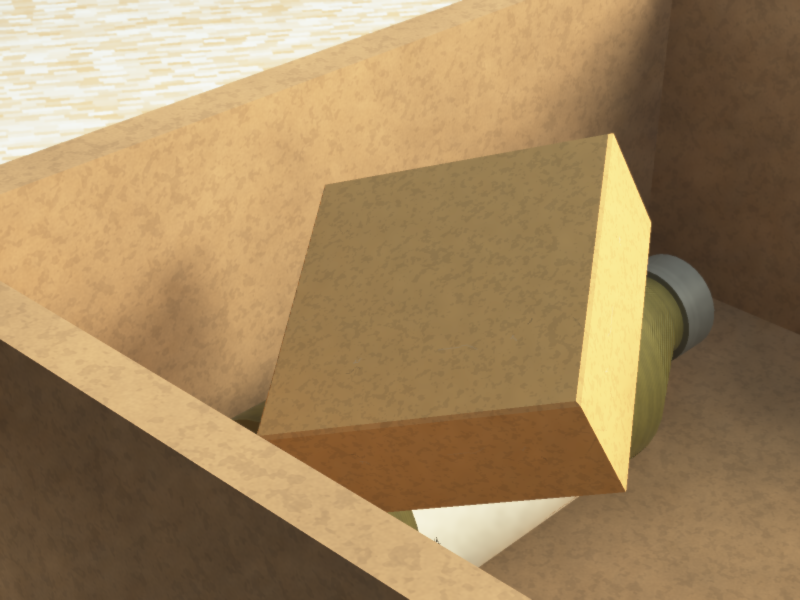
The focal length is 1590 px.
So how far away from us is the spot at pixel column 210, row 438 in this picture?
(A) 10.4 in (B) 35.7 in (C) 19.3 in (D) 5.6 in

(A) 10.4 in

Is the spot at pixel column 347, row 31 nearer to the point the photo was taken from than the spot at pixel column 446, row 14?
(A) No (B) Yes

(A) No

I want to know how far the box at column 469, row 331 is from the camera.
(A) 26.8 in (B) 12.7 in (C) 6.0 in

(B) 12.7 in

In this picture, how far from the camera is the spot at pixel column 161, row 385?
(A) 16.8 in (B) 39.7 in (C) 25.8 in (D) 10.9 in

(D) 10.9 in

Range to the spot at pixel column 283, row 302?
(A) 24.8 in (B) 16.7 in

(B) 16.7 in

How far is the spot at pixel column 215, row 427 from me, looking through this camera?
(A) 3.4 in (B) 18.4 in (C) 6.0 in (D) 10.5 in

(D) 10.5 in

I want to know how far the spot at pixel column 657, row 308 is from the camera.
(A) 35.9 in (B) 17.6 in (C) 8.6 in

(B) 17.6 in

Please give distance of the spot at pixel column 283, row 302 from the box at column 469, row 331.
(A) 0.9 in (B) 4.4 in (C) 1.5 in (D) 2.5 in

(B) 4.4 in

